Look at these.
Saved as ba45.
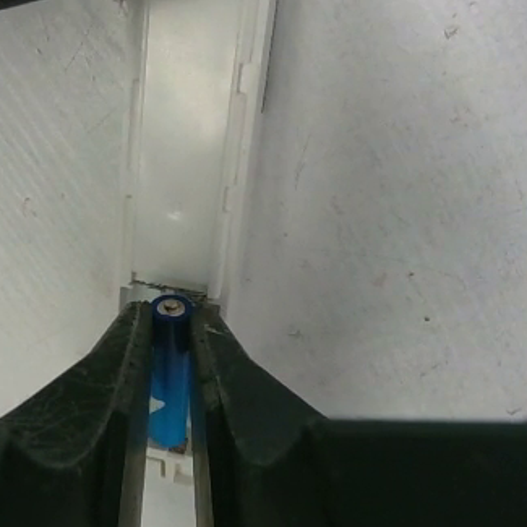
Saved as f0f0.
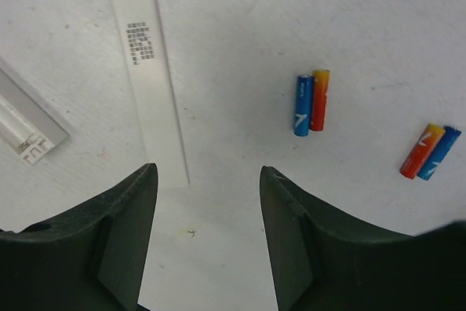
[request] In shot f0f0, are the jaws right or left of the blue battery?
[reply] Left
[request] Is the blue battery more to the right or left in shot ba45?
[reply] Left
